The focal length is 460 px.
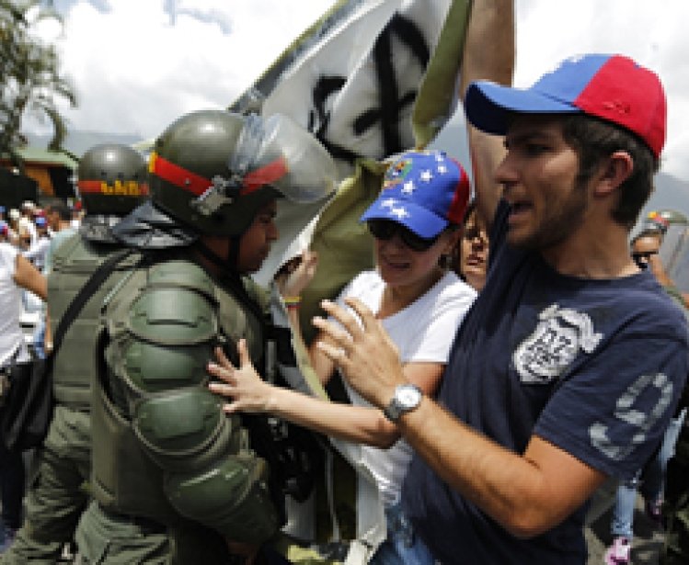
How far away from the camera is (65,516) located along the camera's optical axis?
2.51 metres

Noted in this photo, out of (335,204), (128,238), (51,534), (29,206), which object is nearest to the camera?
(128,238)

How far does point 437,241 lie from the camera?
1.68 metres

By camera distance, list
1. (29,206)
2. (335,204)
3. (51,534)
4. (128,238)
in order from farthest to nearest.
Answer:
(29,206)
(51,534)
(335,204)
(128,238)

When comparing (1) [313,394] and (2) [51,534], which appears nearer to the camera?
(1) [313,394]

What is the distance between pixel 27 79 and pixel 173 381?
27.4 meters

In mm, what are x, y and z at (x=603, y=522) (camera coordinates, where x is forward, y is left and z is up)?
(4297, -2427, -2246)

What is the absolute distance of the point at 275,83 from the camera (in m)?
2.18

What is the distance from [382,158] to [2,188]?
2045 cm

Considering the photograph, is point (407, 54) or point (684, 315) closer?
point (684, 315)

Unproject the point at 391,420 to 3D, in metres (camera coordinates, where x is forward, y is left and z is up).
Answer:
(1.21, -0.12, -0.36)

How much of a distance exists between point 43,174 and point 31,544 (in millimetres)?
34230

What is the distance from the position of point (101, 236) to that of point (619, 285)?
2.65 m

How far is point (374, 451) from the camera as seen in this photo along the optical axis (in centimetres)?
172

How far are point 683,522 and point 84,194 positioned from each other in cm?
428

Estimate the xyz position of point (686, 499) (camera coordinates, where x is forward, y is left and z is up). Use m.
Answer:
(2.79, -2.08, -1.32)

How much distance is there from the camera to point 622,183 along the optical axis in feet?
3.75

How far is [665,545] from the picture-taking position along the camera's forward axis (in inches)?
112

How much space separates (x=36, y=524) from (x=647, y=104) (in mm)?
3208

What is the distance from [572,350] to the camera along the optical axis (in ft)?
3.69

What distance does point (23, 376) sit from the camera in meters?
2.64

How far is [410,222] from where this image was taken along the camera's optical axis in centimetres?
158

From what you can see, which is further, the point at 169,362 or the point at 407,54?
the point at 407,54
